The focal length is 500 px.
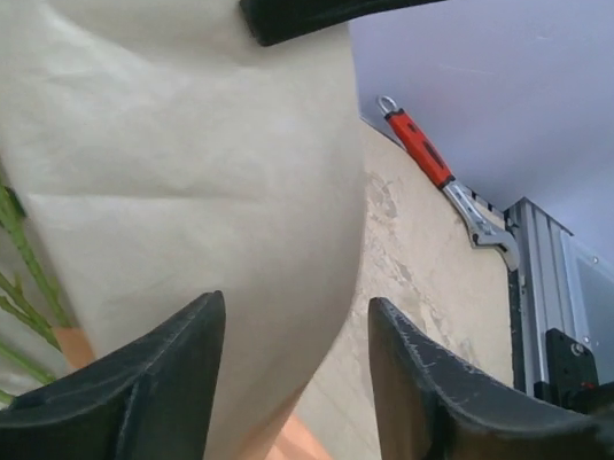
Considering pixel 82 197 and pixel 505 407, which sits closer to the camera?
pixel 505 407

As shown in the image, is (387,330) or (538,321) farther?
(538,321)

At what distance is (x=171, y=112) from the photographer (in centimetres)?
13.8

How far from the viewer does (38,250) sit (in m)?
0.293

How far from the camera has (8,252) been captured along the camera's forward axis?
0.288 metres

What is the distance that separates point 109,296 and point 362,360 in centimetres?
27.4

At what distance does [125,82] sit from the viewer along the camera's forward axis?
13.5 centimetres

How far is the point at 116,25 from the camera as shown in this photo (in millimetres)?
131

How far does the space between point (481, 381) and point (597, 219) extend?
26.80 inches

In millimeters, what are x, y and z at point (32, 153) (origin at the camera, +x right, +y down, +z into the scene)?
(-76, -21, 139)

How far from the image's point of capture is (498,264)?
1.843ft

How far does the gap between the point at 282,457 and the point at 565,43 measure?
0.481 m

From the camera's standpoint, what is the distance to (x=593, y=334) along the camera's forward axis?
0.585m

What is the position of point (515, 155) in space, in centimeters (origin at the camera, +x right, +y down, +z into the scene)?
(26.3, -9.4, 61.4)

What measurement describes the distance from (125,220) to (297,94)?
6.2 cm

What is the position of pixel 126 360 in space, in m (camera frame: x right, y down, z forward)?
(-0.033, 0.024, 0.092)

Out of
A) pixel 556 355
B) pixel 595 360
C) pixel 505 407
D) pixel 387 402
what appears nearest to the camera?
pixel 505 407

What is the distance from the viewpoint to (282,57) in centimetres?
13.7

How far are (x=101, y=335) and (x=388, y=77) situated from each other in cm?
50.0

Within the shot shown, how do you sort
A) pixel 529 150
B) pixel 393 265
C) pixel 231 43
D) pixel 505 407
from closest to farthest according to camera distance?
pixel 505 407, pixel 231 43, pixel 393 265, pixel 529 150

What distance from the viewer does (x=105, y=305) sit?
146mm

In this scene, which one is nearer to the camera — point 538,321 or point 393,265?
point 393,265

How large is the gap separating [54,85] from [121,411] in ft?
0.326
